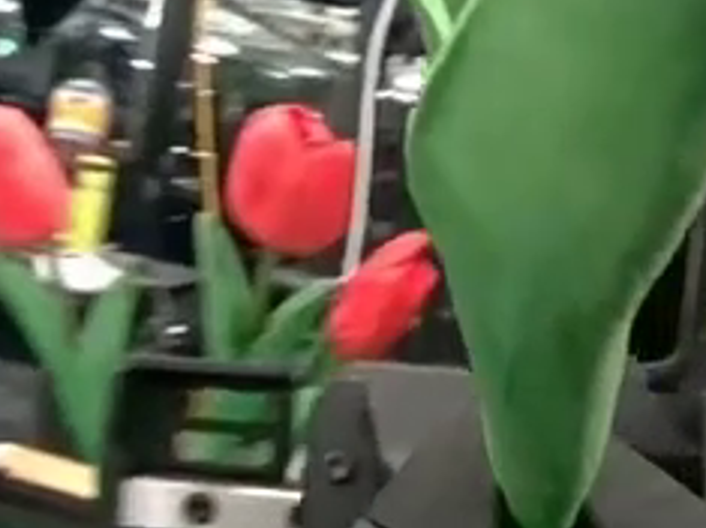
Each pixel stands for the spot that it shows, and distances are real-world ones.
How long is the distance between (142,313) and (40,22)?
3.49 meters

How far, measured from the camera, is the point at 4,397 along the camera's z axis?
3.44 meters

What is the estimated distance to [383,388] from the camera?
0.594 ft

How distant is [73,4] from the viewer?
11.694 ft

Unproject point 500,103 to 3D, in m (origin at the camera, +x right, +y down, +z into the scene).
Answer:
(0.011, -0.012, 0.071)

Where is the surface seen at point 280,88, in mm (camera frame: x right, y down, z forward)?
(-255, -642, 3602)

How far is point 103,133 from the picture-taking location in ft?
10.36

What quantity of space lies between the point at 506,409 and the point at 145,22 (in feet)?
12.00

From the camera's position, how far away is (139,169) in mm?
3526

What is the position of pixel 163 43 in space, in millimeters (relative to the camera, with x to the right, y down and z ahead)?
(-656, -775, 3489)

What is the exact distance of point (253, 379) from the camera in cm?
18.6

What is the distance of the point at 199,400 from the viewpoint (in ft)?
0.61

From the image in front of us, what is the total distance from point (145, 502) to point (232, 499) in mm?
16

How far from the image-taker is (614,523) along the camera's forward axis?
0.07 m

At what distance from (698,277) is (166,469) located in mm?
111

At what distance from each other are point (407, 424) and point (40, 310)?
21.0 centimetres

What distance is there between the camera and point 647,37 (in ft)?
0.21
